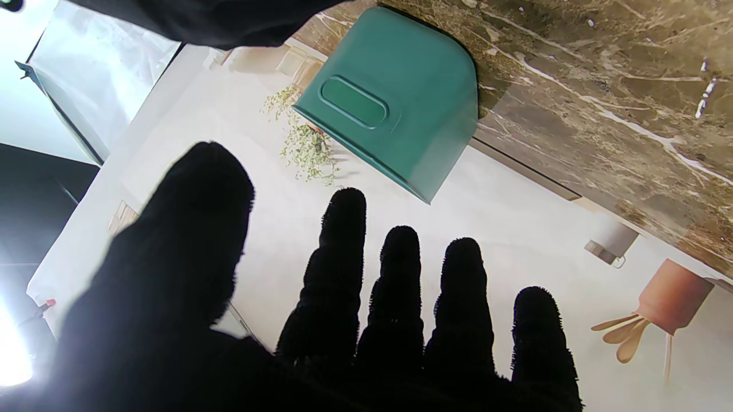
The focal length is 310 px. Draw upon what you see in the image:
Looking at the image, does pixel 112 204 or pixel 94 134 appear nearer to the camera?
pixel 112 204

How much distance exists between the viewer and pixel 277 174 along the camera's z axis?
808mm

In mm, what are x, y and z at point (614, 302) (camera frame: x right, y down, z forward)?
(397, 149, 505)

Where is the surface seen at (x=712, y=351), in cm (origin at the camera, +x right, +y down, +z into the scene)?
(49.7, 20.4, 44.3)

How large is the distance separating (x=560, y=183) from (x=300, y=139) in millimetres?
583

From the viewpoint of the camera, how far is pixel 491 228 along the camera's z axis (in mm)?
602

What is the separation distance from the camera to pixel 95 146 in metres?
1.97

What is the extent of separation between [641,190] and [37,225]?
3.92 metres

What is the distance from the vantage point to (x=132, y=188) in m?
1.00

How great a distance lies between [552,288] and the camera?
54.3 cm

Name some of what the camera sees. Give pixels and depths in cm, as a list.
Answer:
- green container [395, 109]: 30.1 cm

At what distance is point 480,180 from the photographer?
623 mm

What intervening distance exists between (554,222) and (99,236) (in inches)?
51.37

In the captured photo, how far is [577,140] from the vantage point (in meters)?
0.34

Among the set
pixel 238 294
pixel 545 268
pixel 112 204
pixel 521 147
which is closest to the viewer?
pixel 521 147

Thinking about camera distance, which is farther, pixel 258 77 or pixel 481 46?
pixel 258 77

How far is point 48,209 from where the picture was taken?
2750mm

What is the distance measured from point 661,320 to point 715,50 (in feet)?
1.59
